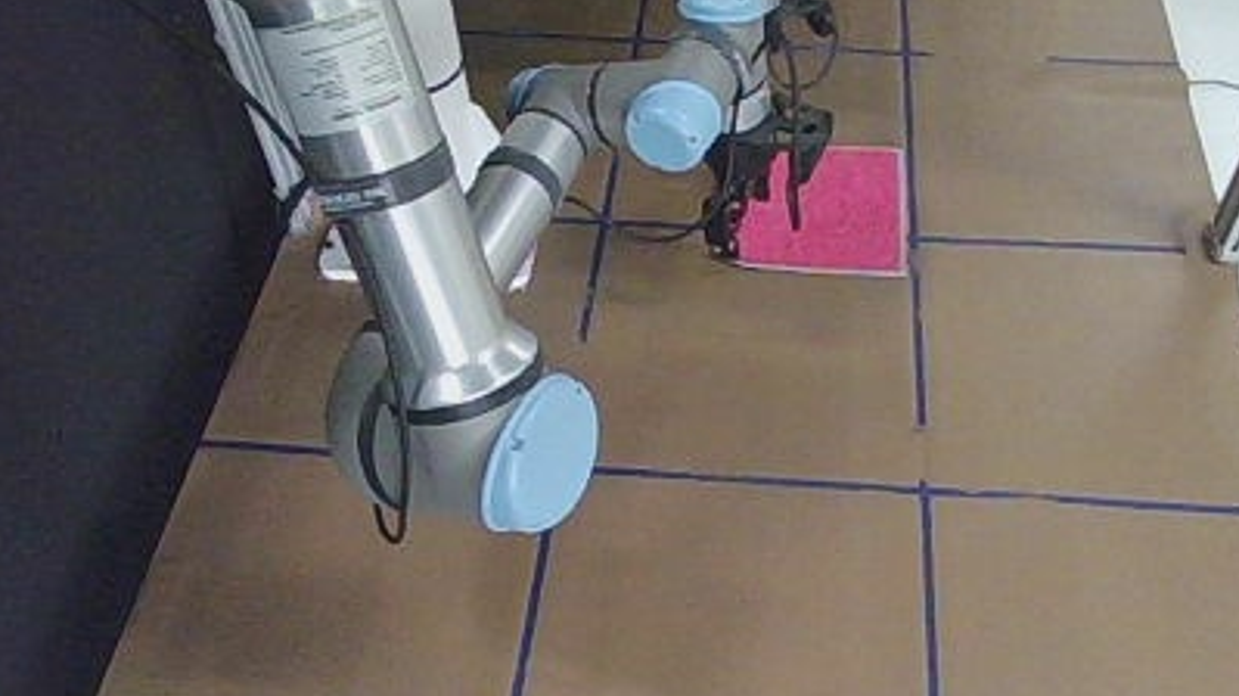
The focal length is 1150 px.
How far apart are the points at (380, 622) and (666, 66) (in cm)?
59.6
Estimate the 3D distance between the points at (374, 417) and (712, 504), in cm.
46.1
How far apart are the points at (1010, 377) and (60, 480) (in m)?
1.027
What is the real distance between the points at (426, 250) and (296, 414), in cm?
62.1
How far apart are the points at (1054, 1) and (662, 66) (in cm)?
103.9
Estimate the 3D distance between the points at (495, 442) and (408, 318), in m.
0.101
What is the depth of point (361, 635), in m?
1.136
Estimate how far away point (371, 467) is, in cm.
85.3
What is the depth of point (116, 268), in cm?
122.9
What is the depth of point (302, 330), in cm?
136.8
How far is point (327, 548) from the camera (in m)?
1.194
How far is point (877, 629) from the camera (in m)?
1.144
